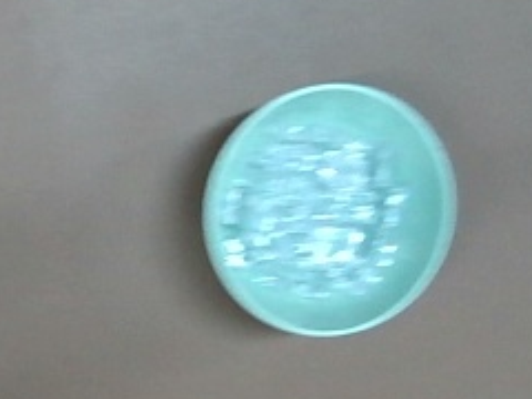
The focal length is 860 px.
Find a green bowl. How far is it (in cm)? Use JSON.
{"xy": [346, 111], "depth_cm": 47.2}
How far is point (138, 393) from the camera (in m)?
0.513
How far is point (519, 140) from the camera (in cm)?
51.9
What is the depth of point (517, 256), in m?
0.530
